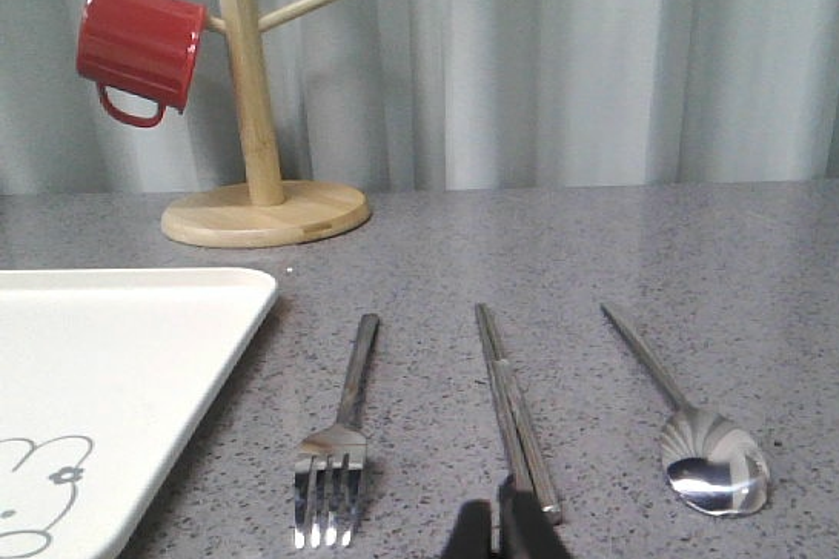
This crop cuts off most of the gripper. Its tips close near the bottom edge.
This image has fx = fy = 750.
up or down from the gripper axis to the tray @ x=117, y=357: down
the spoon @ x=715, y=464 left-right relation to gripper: right
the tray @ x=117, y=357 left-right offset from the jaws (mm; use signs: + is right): -181
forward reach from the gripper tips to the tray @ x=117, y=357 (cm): 24
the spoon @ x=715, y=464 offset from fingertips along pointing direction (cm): 14
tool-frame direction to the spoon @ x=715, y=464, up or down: down
